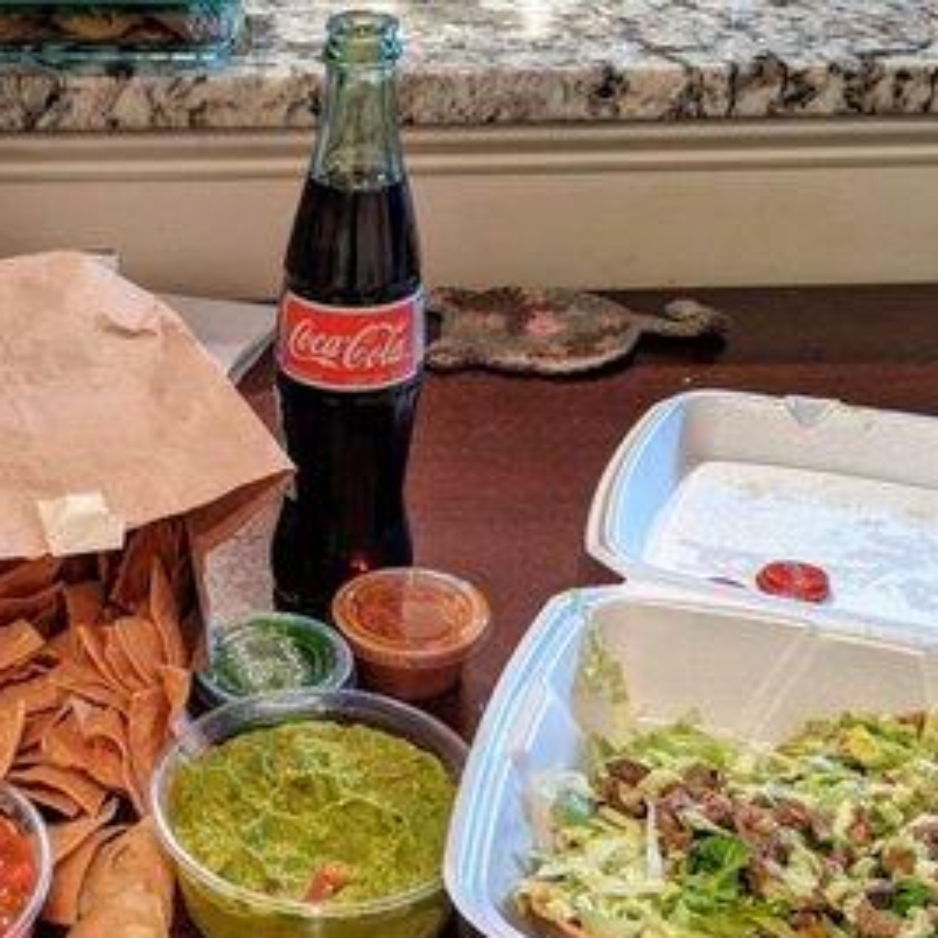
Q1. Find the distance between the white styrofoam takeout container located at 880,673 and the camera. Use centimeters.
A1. 74.9 centimeters

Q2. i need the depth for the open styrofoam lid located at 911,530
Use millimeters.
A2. 881 millimeters

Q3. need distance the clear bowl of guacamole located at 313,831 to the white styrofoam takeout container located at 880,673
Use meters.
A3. 0.205 meters

